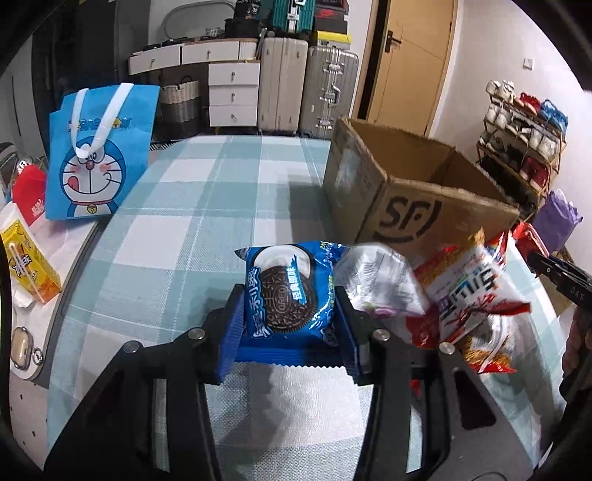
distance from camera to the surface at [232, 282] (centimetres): 19
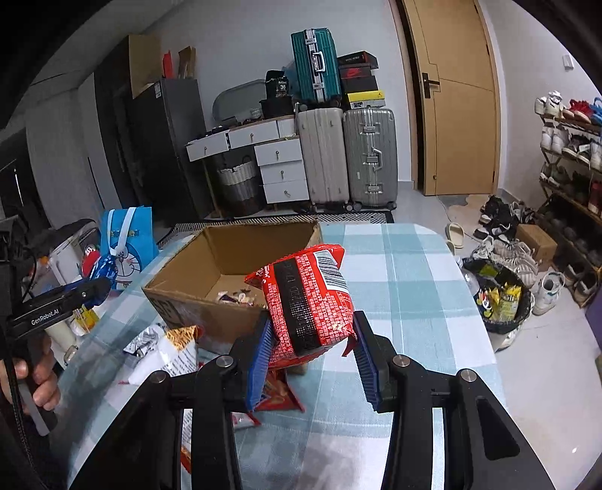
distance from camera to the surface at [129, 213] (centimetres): 48
